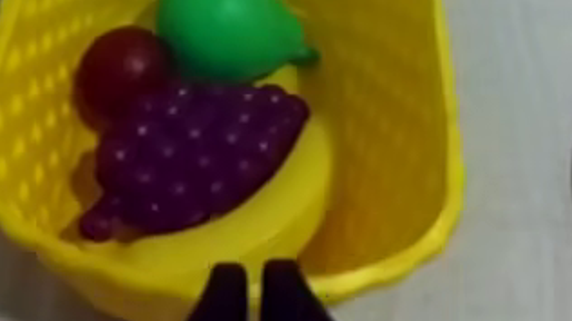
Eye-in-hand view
Q: How wide is the small red fruit at (127, 58) where the fingers would close on it, in inches? Digits only.
A: 2.0
